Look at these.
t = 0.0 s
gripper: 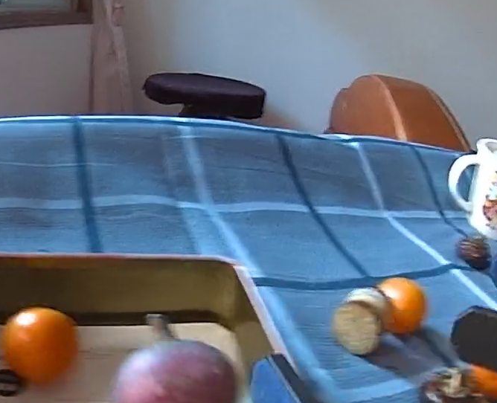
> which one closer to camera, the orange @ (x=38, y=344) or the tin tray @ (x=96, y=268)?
orange
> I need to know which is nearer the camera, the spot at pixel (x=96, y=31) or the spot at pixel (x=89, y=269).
spot at pixel (x=89, y=269)
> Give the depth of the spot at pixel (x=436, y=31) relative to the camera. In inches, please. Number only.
91.4
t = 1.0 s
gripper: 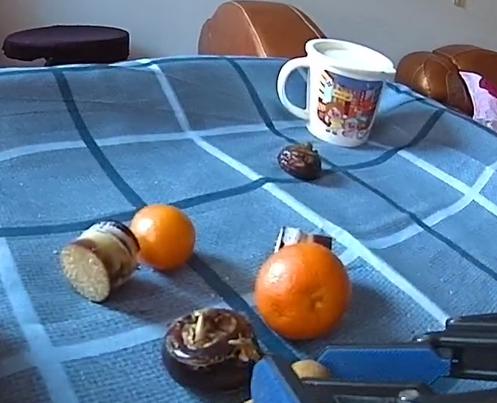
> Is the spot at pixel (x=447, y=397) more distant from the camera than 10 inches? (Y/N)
N.
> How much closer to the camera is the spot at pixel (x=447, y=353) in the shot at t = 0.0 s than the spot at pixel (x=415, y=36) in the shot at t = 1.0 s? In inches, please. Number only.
90.7
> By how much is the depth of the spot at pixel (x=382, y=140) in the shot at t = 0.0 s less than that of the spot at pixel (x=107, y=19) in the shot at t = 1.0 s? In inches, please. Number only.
67.9
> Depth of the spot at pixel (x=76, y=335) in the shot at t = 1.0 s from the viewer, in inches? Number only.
7.6
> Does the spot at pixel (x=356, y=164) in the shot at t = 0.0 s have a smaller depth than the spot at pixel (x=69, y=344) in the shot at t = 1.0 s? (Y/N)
N.
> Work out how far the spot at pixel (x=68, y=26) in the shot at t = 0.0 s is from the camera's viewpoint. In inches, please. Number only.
76.7
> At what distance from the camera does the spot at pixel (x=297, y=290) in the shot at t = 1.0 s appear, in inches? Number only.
8.1
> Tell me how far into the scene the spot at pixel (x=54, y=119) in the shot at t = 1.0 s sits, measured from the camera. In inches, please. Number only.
14.4
